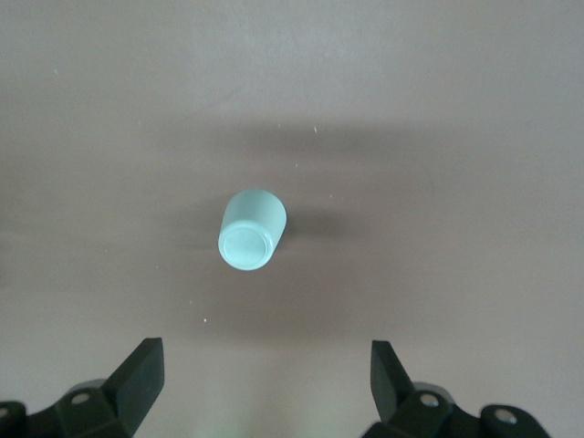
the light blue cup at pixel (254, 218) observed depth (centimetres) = 36.0
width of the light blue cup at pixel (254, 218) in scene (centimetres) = 6.2
